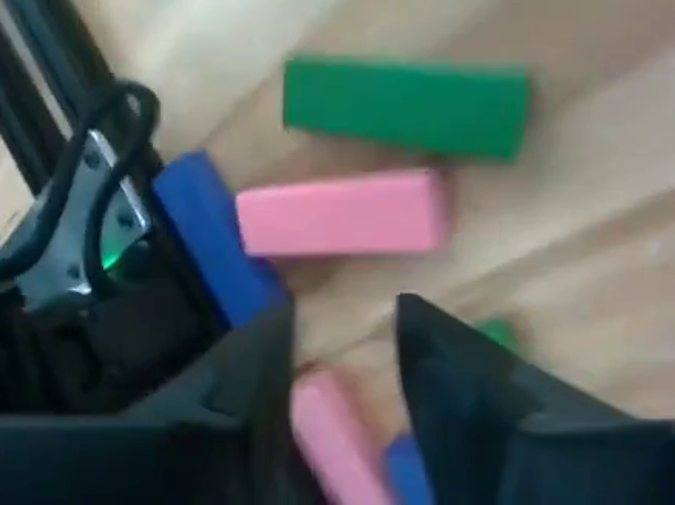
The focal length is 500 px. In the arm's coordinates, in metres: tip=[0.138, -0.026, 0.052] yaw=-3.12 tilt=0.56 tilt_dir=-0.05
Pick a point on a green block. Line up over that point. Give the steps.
Green block: pixel (433, 108)
Going straight down, the gripper lands at: (446, 235)
Error right in the image ≈ -0.005 m
Error up in the image ≈ 0.041 m
Image right, in the arm's axes = (cos(yaw), sin(yaw)) = (cos(-3.12), sin(-3.12)) = (-1.000, -0.022)
Image up, in the arm's axes = (-sin(yaw), cos(yaw)) = (0.022, -1.000)
Move = error right × image right + error up × image up = -0.005 × (-1.000, -0.022) + 0.041 × (0.022, -1.000) = (0.006, -0.041) m
Target = tip + move = (0.138, -0.026) + (0.006, -0.041) = (0.144, -0.067) m
Length of the move = √(0.006² + (-0.041)²) = 0.041 m
Lined up already (within 0.02 m)? 0.041 ≥ 0.02, so no
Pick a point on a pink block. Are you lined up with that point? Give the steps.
Pink block: pixel (371, 213)
Going straight down, the gripper lands at: (446, 235)
Error right in the image ≈ -0.026 m
Error up in the image ≈ 0.005 m
Image right, in the arm's axes = (cos(yaw), sin(yaw)) = (cos(-3.12), sin(-3.12)) = (-1.000, -0.022)
Image up, in the arm's axes = (-sin(yaw), cos(yaw)) = (0.022, -1.000)
Move = error right × image right + error up × image up = -0.026 × (-1.000, -0.022) + 0.005 × (0.022, -1.000) = (0.026, -0.004) m
Target = tip + move = (0.138, -0.026) + (0.026, -0.004) = (0.164, -0.030) m
Length of the move = √(0.026² + (-0.004)²) = 0.026 m
Lined up (within 0.02 m)? 0.026 ≥ 0.02, so no
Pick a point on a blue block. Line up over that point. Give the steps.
Blue block: pixel (241, 278)
Going straight down, the gripper lands at: (446, 235)
Error right in the image ≈ -0.081 m
Error up in the image ≈ -0.030 m
Image right, in the arm's axes = (cos(yaw), sin(yaw)) = (cos(-3.12), sin(-3.12)) = (-1.000, -0.022)
Image up, in the arm's axes = (-sin(yaw), cos(yaw)) = (0.022, -1.000)
Move = error right × image right + error up × image up = -0.081 × (-1.000, -0.022) + (-0.030) × (0.022, -1.000) = (0.080, 0.032) m
Target = tip + move = (0.138, -0.026) + (0.080, 0.032) = (0.218, 0.006) m
Length of the move = √(0.080² + 0.032²) = 0.086 m
Lined up already (within 0.02 m)? 0.086 ≥ 0.02, so no
